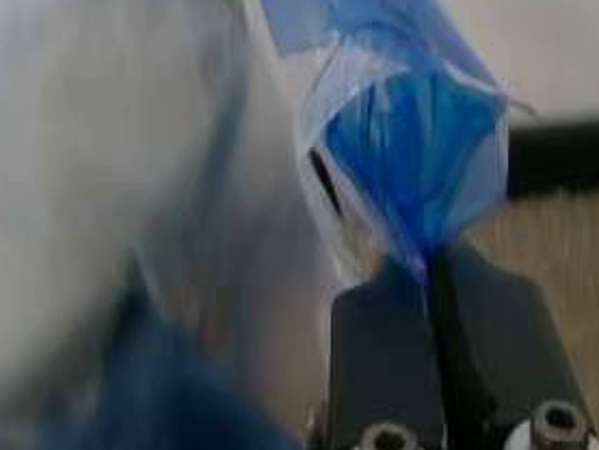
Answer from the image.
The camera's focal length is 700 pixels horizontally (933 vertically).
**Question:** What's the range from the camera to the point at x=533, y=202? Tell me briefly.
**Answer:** 520 millimeters from the camera.

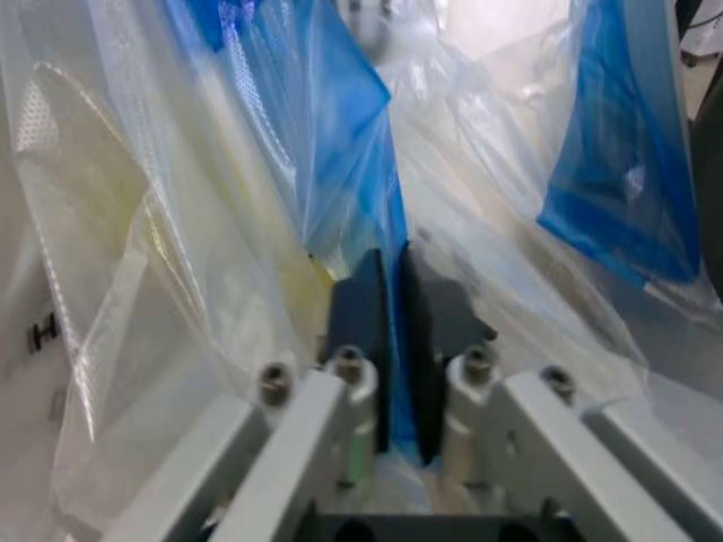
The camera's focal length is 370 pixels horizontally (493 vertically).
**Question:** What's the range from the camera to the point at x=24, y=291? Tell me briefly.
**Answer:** 196 millimeters from the camera.

